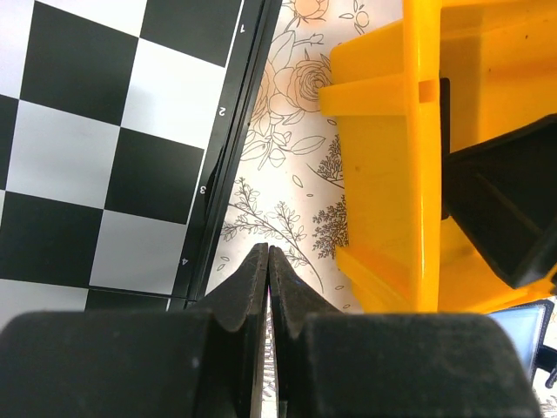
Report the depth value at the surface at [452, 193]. 0.166 m.
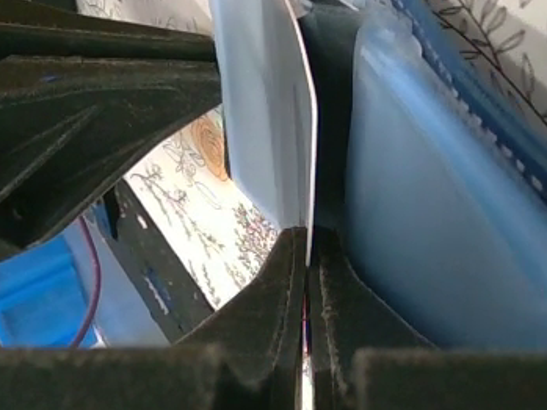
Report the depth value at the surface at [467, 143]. 0.095 m.
